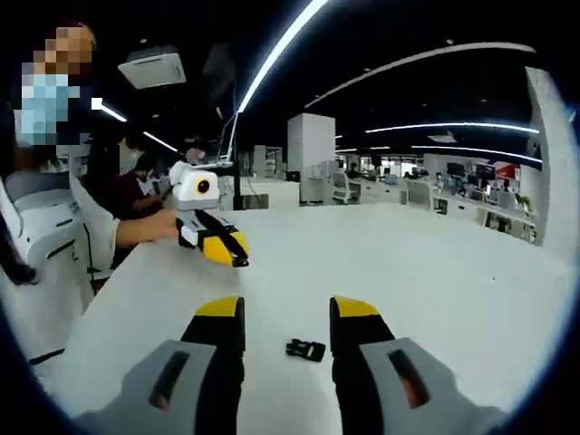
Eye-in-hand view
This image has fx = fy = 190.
Between the point at <189, 192> and the point at <351, 188>, the one that lies farther from the camera is the point at <351, 188>.
The point at <411, 316> lies at roughly 16.2 cm from the camera.
The distance from the camera to the point at <309, 128> is 470.8 cm.
From where the picture was taken, the point at <402, 189> is about 235.3 cm away.
The camera sees the point at <439, 268> at a depth of 25.3 cm.
From the lens, the point at <292, 213> is about 67.0 cm away.
distance from the point at <411, 316> to the point at <402, 189> is roughly 269.3 cm
